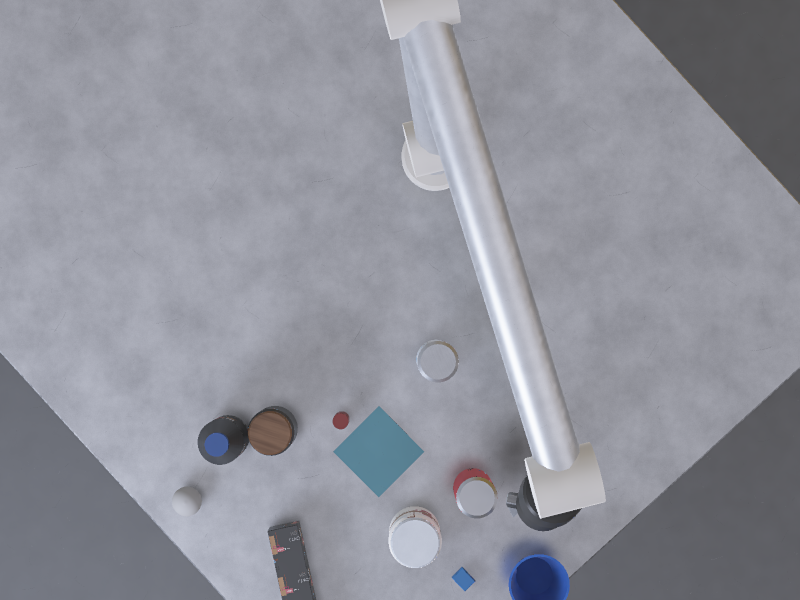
Checking: how far is the block near (x=463, y=579) from my camera right now?
7.5 ft
Is the gap between the camera and the cylinder near (x=341, y=420) smaller than 3.6 ft? (Y/N)
N
From the block near (x=463, y=579), how far is the cylinder near (x=341, y=420)?
0.9 ft
